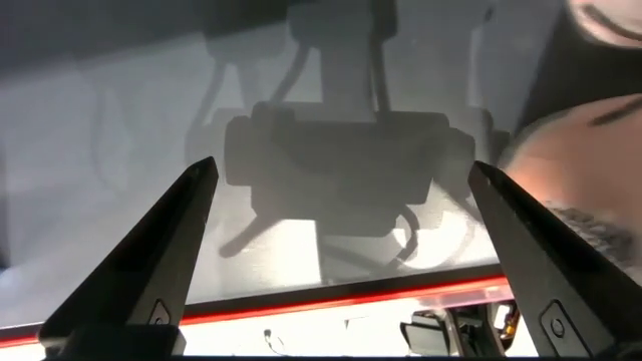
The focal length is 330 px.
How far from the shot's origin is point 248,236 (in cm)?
16.7

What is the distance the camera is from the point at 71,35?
0.500ft

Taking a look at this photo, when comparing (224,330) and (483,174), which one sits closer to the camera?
(483,174)

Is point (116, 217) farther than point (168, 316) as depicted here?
Yes

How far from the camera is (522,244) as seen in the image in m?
0.092

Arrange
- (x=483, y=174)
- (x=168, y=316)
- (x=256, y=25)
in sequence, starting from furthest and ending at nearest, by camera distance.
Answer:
(x=256, y=25) → (x=483, y=174) → (x=168, y=316)

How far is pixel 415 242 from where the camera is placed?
16.4 cm

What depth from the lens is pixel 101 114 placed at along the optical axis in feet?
0.521

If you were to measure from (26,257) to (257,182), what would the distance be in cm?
13.4

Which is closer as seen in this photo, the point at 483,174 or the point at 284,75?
the point at 483,174

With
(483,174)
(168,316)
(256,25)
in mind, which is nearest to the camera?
(168,316)

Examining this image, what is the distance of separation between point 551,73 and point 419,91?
5.8 cm

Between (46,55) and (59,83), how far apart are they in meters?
0.013

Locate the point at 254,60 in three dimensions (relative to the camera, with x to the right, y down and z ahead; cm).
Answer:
(-3.1, -5.7, 15.1)

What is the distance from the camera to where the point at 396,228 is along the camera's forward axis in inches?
6.41

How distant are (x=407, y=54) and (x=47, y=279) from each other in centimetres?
21.9

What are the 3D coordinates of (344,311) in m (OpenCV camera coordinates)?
(0.012, 0.067, 0.173)

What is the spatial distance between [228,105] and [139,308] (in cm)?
10.7

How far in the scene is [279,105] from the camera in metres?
0.155

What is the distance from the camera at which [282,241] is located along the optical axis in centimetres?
16.6

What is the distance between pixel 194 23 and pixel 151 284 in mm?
122

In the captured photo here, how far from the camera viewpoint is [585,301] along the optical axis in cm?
6.9

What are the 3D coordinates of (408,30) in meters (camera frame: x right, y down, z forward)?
(0.039, -0.069, 0.147)
